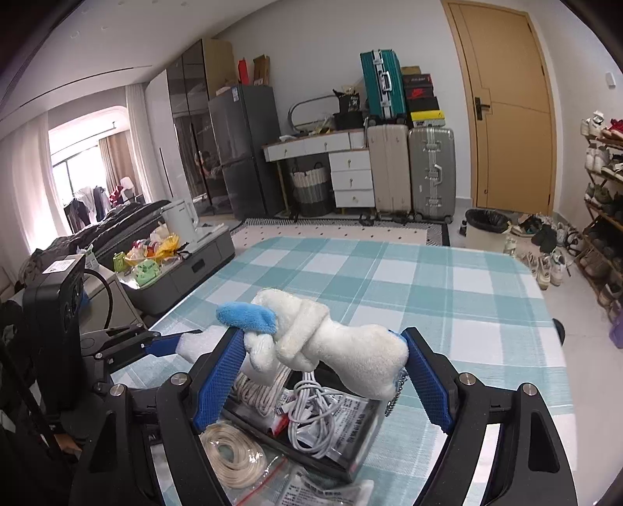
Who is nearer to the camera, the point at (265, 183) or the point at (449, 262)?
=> The point at (449, 262).
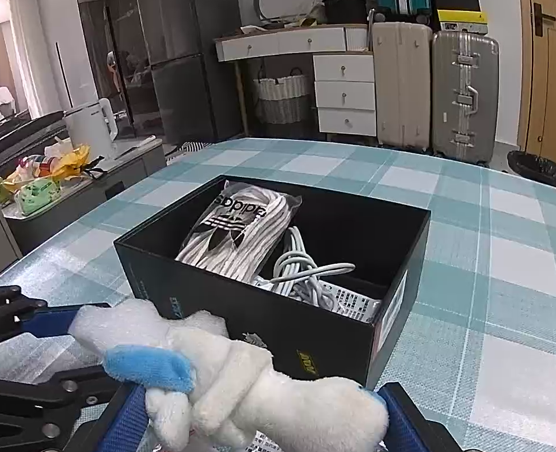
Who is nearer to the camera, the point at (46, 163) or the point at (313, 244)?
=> The point at (313, 244).
